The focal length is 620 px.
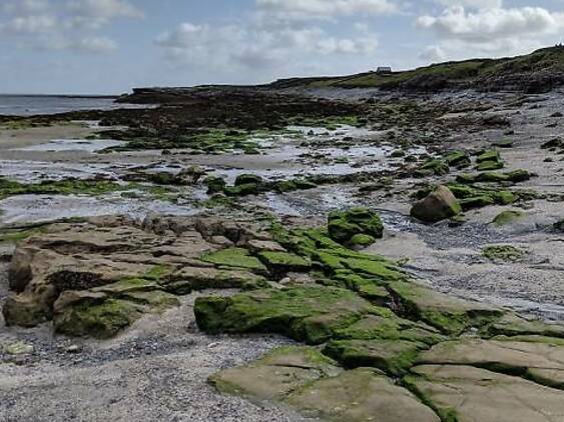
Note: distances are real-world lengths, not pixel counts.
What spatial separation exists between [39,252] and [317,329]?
238 inches

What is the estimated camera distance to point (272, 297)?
31.9 feet

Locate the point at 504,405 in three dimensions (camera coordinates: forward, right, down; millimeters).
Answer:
(6098, 2191, 1919)

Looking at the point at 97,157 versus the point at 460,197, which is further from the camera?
the point at 97,157

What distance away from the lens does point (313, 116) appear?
64.1 m

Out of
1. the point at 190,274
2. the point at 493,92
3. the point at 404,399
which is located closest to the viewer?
the point at 404,399

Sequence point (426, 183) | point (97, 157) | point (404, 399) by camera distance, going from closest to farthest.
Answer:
point (404, 399)
point (426, 183)
point (97, 157)

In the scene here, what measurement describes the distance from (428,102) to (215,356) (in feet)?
216

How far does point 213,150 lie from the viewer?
3722 centimetres

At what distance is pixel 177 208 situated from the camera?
20.7 meters

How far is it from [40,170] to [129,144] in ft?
32.3

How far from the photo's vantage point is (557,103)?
4600cm

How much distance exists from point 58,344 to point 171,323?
1.61 metres

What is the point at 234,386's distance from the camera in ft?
23.2

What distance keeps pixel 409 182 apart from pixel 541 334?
51.9 feet

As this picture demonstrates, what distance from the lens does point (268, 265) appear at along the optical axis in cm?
1181

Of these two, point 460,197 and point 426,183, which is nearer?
point 460,197

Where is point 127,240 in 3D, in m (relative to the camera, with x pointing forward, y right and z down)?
(12.90, -3.17, 0.61)

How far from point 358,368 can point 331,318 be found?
5.08 ft

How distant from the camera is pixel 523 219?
15729 millimetres

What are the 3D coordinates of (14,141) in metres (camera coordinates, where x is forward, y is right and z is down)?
(43.67, -18.53, -4.83)

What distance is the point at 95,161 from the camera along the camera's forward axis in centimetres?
3376

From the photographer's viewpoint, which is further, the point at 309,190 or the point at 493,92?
the point at 493,92
